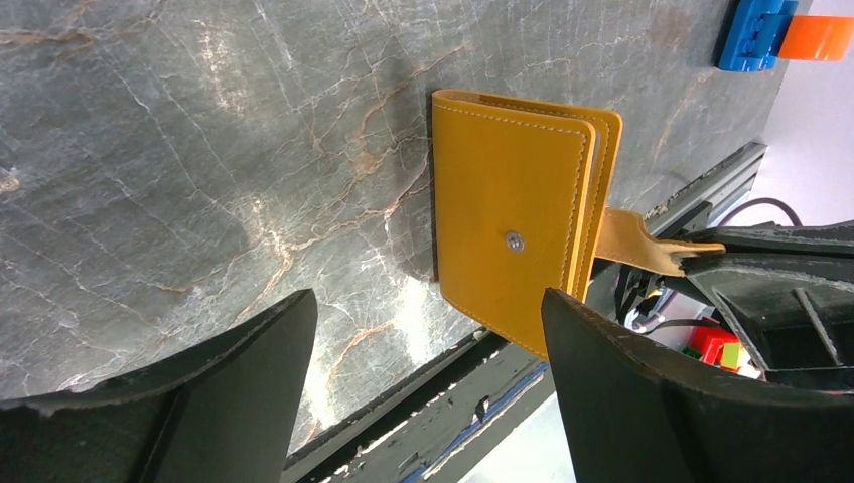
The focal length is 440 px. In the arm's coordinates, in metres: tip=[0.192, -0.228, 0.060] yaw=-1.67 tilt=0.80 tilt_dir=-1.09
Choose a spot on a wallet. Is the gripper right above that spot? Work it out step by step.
Wallet: pixel (523, 150)
Going straight down, the gripper lands at: (345, 242)
Gap right in the picture ~ 0.046 m
Gap up in the picture ~ 0.043 m
Picture right, in the arm's axes = (cos(yaw), sin(yaw)) = (cos(-1.67), sin(-1.67)) = (-0.099, -0.995)
Picture up, in the arm's axes = (-sin(yaw), cos(yaw)) = (0.995, -0.099)
Move = gap right * picture right + gap up * picture up = 0.046 * (-0.099, -0.995) + 0.043 * (0.995, -0.099) = (0.038, -0.050) m
Target = tip + move = (0.192, -0.228) + (0.038, -0.050) = (0.230, -0.278) m
Length of the move = sqrt(0.038**2 + (-0.050)**2) = 0.063 m
Lined up (within 0.02 m)? 0.063 >= 0.02, so no
